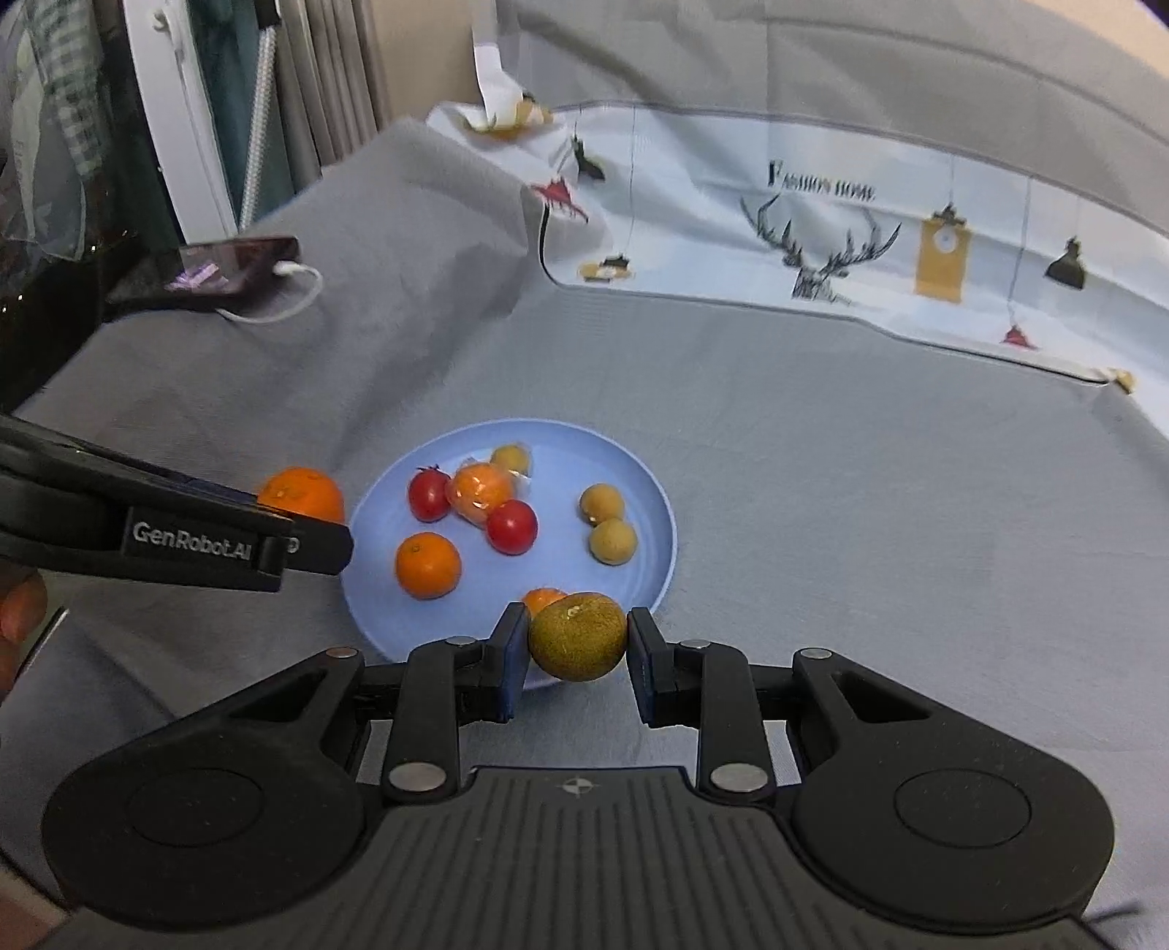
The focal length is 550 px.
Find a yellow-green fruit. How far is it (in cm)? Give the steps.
Position in the image: (578, 636)
Opposite edges: (577, 593), (577, 682)
Span in pixels = 682 - 593 = 89 px
True span ≈ 2.3 cm
Distance from the camera = focal length * true span / span in pixels = 550 * 2.3 / 89 = 14.2 cm
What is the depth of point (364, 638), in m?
0.29
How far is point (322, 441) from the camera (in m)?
0.34
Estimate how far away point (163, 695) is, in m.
0.21
